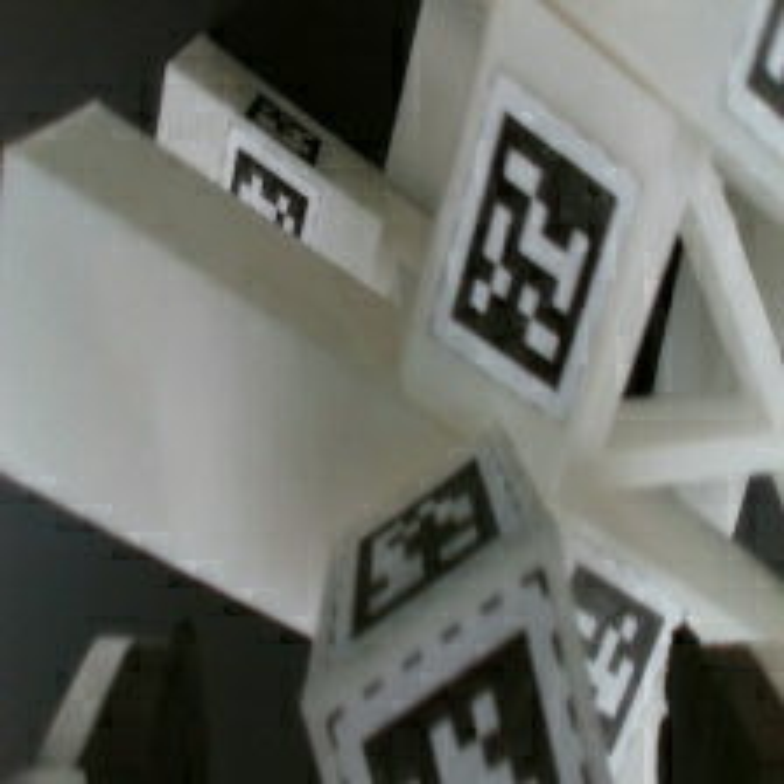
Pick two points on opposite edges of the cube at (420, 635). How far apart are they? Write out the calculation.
Real size: about 3.3 cm
Endpoints: (314, 659), (567, 604)
Size in the image = sqrt((567 - 314)^2 + (659 - 604)^2) = 259 px
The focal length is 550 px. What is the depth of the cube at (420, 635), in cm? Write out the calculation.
Distance from the camera = focal length * real size / size in the image = 550 * 3.3 / 259 = 7.0 cm
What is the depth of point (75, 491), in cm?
10.0
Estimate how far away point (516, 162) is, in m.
0.09
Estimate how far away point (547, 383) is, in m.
0.10
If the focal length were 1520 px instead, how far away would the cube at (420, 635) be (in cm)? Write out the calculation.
Distance from the camera = focal length * real size / size in the image = 1520 * 3.3 / 259 = 19.4 cm
